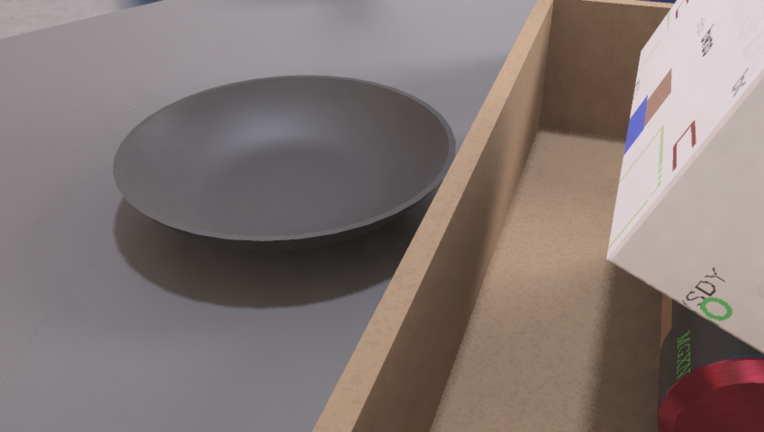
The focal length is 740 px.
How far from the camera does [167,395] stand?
0.828ft

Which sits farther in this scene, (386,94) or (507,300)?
(386,94)

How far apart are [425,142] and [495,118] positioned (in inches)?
4.07

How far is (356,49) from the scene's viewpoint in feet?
1.691

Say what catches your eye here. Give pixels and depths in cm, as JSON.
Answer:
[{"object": "bowl", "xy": [285, 161], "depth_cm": 37.7}]

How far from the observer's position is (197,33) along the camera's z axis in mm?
545

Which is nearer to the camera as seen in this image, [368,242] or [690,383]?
[690,383]

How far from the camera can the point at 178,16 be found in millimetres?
577

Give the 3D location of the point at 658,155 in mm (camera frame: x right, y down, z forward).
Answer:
(63, -14, 168)

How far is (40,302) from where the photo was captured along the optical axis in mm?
294

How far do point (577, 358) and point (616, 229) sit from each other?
10.8 centimetres

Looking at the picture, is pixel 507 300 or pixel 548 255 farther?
pixel 548 255

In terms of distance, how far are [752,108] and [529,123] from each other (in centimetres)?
22.6

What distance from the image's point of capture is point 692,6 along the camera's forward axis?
0.243 metres

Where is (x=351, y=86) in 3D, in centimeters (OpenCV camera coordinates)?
(-1.6, -7.0, 39.9)

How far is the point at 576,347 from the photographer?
265 millimetres

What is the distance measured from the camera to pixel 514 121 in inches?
11.99

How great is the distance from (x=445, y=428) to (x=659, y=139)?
0.115 m
